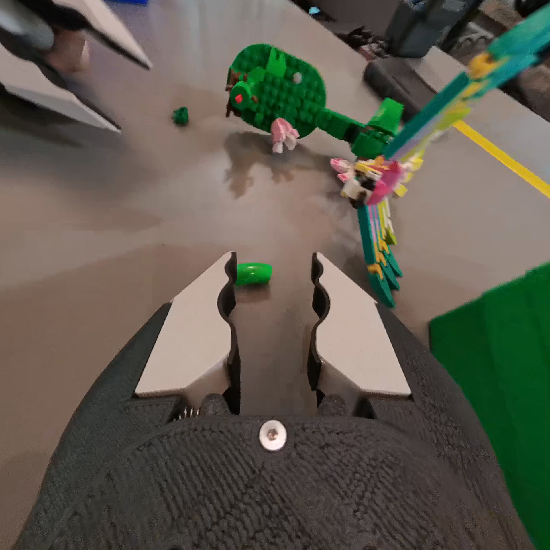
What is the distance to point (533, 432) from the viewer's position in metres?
0.100

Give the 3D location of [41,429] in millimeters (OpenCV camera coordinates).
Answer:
(-128, 84, 126)

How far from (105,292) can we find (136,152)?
137 mm

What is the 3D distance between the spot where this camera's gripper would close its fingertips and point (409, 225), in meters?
0.159

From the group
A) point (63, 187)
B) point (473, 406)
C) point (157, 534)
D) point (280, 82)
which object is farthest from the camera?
point (280, 82)

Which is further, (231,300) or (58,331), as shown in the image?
(58,331)

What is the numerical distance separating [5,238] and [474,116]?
0.551 m

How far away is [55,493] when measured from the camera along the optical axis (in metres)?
0.045

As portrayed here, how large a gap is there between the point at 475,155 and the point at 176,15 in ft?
1.469

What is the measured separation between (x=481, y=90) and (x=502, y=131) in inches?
12.76

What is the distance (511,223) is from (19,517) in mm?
444

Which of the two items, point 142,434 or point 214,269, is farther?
point 214,269

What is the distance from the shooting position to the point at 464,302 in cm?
20.2

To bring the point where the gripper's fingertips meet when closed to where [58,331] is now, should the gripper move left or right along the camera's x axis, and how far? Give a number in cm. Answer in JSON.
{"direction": "left", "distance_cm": 13.7}

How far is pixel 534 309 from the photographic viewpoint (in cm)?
11.0

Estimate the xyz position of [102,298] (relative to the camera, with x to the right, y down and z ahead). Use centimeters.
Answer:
(-11.8, 1.6, 15.8)

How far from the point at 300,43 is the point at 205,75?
174 mm

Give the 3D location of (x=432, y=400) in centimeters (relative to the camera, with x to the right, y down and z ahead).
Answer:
(4.1, 3.3, 6.0)

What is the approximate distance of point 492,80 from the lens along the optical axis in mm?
116

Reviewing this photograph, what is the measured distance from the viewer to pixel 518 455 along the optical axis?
4.08 inches

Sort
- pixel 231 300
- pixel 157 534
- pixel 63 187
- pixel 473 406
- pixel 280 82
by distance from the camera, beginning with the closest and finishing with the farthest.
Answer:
pixel 157 534 < pixel 231 300 < pixel 473 406 < pixel 63 187 < pixel 280 82

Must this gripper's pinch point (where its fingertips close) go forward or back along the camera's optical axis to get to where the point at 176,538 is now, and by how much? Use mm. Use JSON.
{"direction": "back", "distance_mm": 116}

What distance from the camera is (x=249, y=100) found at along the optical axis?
0.189 metres

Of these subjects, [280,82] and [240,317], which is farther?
[280,82]

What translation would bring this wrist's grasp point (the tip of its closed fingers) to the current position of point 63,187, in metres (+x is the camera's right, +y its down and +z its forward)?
(-0.172, -0.057, 0.035)

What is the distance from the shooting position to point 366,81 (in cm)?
32.4

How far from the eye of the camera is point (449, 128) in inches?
12.27
